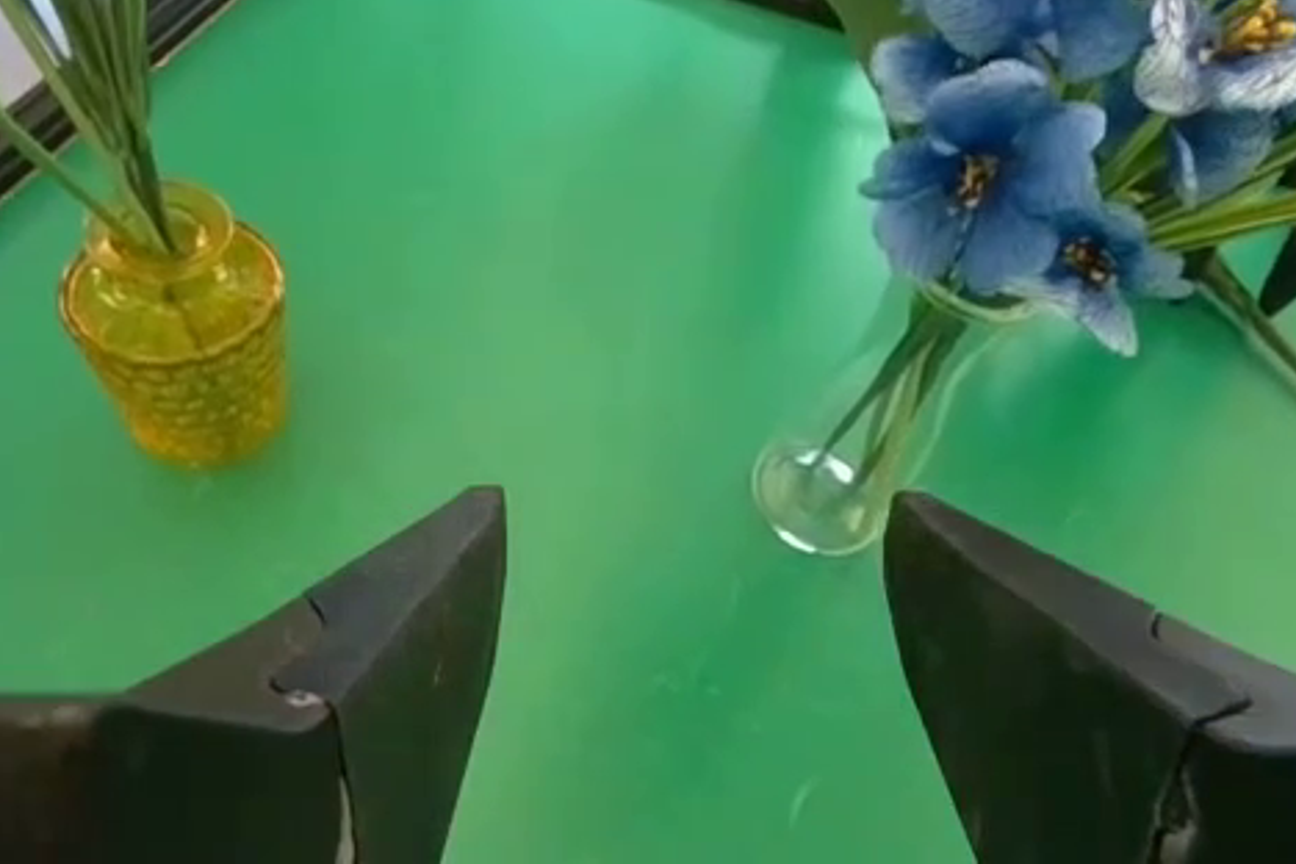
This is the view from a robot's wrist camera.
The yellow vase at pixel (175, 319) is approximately 7 cm in width.
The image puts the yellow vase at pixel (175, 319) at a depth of 30 cm.
